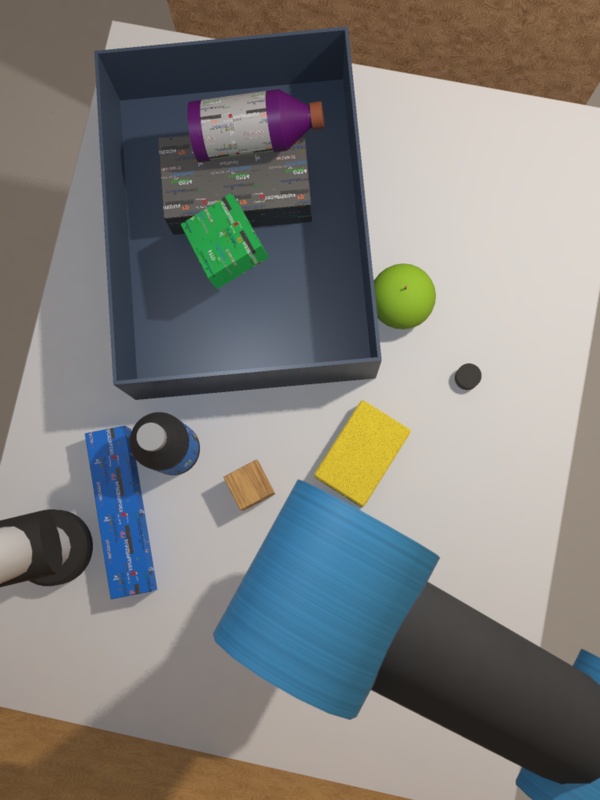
Nearer to camera: the surface at 284,254, or the bottle located at 164,444? bottle located at 164,444
Estimate the distance between the camera and the cap located at 468,376. I need it in inches. Number only. 43.1
depth from camera for the box located at 247,178
I need it in inches. Number only. 42.7
how far away is the surface at 92,365 from the camera in this shot
I need it in inches. Number only. 44.5
Who is nearer to the camera, the surface at 88,68 or the surface at 160,359? surface at 160,359
